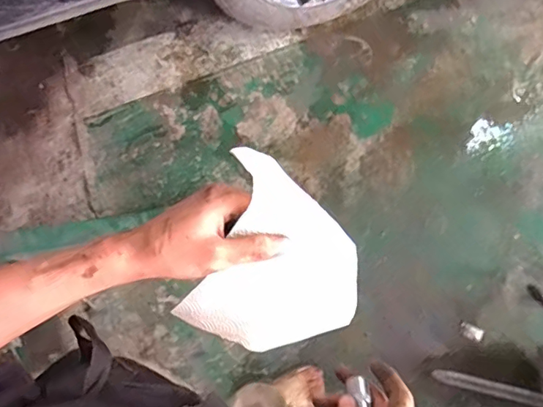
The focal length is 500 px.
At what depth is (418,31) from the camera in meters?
1.62

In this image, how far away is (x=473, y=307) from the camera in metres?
1.41

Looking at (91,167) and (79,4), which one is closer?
(79,4)

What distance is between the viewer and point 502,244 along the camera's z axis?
4.530ft

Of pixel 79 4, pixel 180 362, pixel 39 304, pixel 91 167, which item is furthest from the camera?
pixel 91 167

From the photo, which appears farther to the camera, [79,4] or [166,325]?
[166,325]

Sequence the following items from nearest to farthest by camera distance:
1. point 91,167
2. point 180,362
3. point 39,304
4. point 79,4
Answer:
1. point 39,304
2. point 79,4
3. point 180,362
4. point 91,167

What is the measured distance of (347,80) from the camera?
61.42 inches

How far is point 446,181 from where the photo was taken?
4.784 feet

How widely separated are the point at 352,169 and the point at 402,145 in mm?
176

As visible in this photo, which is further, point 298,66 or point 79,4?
point 298,66

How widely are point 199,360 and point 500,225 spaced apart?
92.1 cm

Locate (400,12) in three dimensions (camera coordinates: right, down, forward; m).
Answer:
(0.424, -0.625, 1.628)

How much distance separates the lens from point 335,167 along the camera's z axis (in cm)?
149.0

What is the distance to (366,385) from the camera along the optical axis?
1.287ft

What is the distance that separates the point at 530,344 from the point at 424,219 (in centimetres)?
42.8

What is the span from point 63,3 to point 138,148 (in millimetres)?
461

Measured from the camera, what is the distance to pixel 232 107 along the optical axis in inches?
61.05

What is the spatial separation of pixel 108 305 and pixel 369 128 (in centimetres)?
92.6

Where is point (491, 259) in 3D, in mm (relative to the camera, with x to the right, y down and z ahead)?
(611, 155, 1377)

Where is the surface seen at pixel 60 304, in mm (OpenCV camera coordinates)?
(-153, 73, 360)

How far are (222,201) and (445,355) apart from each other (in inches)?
46.27

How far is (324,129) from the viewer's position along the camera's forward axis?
1528 mm
